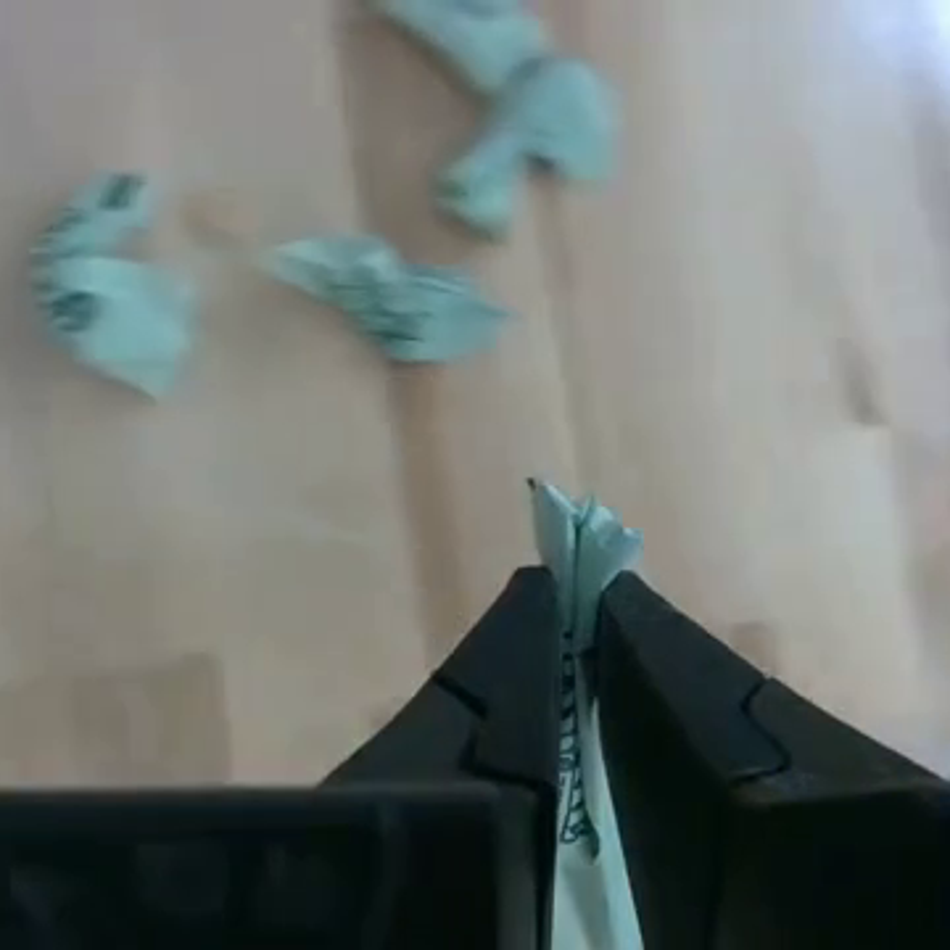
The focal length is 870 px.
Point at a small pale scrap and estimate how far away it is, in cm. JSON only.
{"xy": [114, 304], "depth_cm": 16.0}
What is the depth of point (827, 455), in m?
0.225
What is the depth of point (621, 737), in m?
0.091
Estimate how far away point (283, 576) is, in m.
0.181
